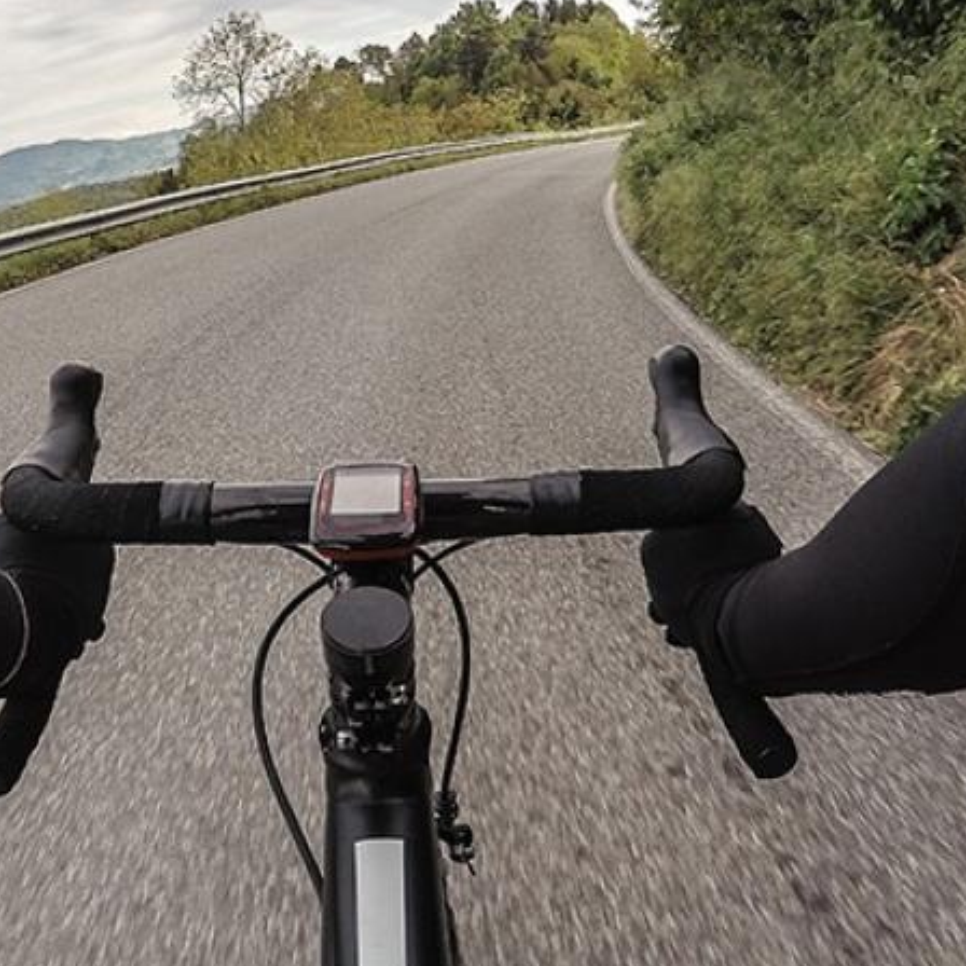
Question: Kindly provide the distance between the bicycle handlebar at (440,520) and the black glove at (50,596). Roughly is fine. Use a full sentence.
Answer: The segment joining the bicycle handlebar at (440,520) and the black glove at (50,596) has a length of 9 inches.

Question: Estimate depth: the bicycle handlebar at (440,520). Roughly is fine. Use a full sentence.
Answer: The distance between the lens and the bicycle handlebar at (440,520) is 28 inches.

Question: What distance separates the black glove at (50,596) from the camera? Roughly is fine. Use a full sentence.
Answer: Looking through the camera, the black glove at (50,596) is about 30 inches away.

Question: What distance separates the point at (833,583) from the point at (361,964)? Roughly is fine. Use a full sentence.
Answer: In the real scene, the point at (833,583) and the point at (361,964) are separated by 12 inches, point to point.

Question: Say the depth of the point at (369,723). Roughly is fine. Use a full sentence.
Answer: The point at (369,723) has a depth from the camera of 28 inches.

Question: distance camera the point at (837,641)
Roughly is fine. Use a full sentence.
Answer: The camera is separated from the point at (837,641) by 27 inches.

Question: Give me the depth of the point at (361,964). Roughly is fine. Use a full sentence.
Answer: From the lens, the point at (361,964) is about 24 inches away.

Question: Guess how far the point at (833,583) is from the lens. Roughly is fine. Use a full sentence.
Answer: The depth of the point at (833,583) is 27 inches.

